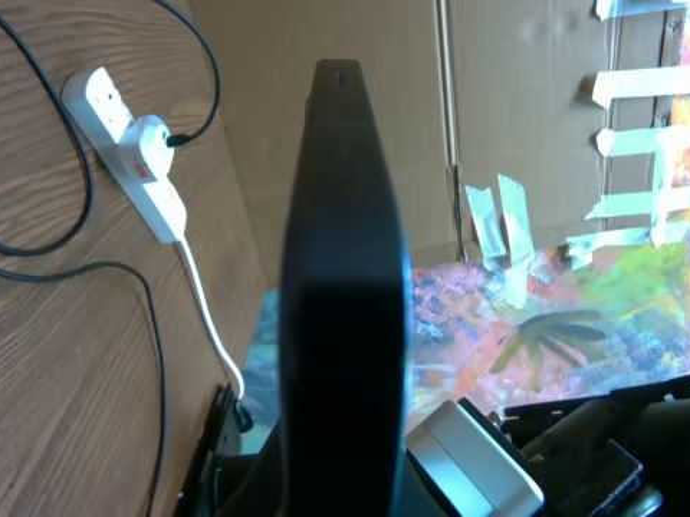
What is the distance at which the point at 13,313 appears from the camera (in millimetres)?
319

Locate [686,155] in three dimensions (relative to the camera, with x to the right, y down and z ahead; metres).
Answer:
(0.689, -0.208, 0.939)

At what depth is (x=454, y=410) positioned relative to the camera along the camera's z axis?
15.7 centimetres

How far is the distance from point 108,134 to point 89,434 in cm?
26.7

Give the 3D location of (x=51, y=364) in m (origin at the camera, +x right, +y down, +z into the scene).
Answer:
(-0.221, 0.080, 0.347)

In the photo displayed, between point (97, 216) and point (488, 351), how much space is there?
3.166 feet

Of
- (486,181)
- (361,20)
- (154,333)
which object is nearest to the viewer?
(154,333)

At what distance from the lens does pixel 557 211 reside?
0.989 metres

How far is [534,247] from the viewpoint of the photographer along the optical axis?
102.5 cm

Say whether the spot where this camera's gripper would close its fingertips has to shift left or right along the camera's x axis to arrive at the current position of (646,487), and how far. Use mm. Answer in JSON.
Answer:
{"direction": "right", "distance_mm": 126}

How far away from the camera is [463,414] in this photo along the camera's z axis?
0.156 meters

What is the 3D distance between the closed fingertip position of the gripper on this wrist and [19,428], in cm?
31.6

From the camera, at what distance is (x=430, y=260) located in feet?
3.399

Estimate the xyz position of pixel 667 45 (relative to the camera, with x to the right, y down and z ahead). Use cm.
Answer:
(59.2, -39.1, 85.3)

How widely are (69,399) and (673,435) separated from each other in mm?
392

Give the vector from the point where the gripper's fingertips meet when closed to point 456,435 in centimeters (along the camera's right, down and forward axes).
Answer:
(3.8, 2.4, 5.7)

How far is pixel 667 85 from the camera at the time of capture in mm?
883

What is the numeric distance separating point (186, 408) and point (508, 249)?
2.453 feet

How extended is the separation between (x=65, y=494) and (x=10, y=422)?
0.079 metres

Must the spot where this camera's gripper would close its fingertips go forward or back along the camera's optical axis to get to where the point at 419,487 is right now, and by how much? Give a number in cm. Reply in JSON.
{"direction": "back", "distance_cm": 3.1}

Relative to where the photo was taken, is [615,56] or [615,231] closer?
[615,56]

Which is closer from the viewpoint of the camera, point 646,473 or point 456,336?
point 646,473

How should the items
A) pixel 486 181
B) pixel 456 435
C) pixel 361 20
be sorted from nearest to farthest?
pixel 456 435
pixel 361 20
pixel 486 181

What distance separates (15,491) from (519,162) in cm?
92.5

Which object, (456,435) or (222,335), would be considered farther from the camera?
(222,335)

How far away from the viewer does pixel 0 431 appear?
29.4 cm

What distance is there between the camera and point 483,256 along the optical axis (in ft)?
3.381
